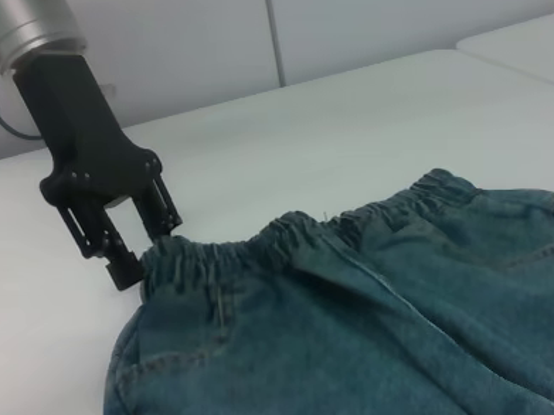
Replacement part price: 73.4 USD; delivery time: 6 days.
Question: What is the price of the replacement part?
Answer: 73.4 USD

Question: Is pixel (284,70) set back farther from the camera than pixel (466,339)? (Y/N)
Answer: Y

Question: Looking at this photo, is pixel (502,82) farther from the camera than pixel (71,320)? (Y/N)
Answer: Y

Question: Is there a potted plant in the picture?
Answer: No, there is no potted plant in the picture.

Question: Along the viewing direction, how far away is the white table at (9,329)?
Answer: 564 mm

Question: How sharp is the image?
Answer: The image is somewhat soft, with little fine detail.

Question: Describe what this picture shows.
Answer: A black robotic gripper is at the gathered waistband of a blue-green denim-like garment lying on a white surface.

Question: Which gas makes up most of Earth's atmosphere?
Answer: Nitrogen makes up most of Earth's atmosphere.

